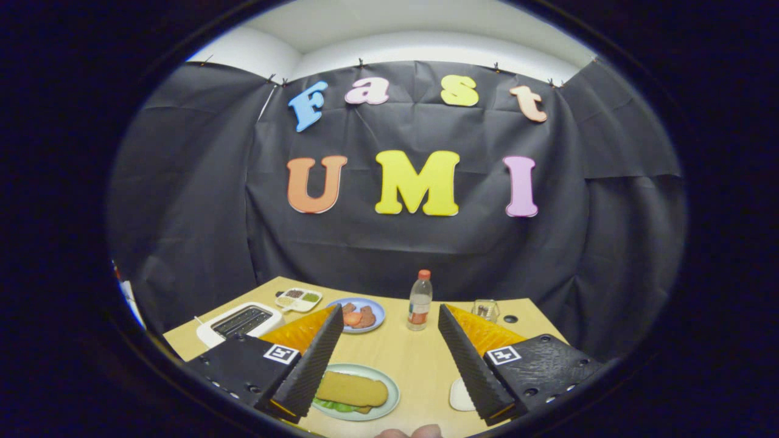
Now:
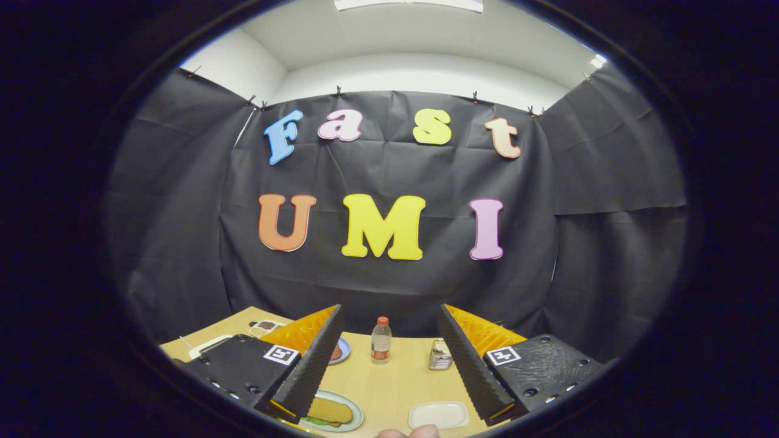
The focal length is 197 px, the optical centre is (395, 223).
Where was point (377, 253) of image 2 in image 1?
[412, 209]
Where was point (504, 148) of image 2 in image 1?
[530, 112]
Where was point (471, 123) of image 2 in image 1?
[497, 89]
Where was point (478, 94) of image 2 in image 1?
[499, 65]
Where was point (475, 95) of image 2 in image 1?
[496, 65]
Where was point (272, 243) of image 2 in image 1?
[302, 205]
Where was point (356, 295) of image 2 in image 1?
[390, 256]
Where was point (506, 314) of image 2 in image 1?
[541, 278]
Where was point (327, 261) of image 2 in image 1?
[359, 220]
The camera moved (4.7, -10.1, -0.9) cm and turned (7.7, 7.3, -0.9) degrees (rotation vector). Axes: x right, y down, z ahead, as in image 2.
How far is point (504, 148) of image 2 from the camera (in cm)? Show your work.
Match in image 1: (530, 112)
Lens distortion: too large to triangulate
Depth ≈ 80.0 cm
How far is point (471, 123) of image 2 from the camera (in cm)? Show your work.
Match in image 1: (497, 89)
Lens distortion: too large to triangulate
Depth ≈ 83.7 cm
